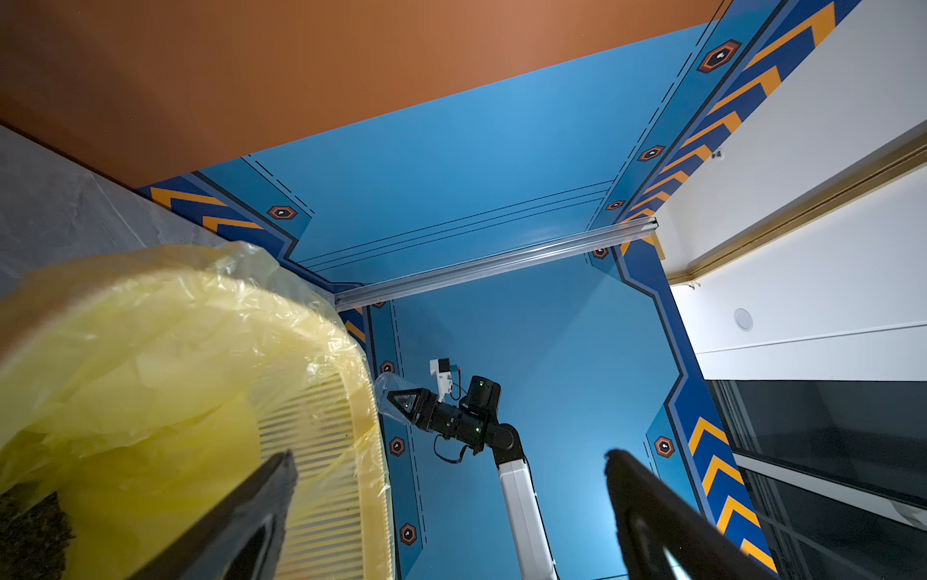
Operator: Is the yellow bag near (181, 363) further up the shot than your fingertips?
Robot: yes
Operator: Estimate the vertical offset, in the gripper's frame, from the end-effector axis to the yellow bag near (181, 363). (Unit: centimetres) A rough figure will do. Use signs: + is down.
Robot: 2
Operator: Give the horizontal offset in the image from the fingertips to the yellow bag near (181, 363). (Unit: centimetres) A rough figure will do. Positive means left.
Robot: 14
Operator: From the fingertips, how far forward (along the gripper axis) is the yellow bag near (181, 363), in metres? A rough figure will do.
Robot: 0.07
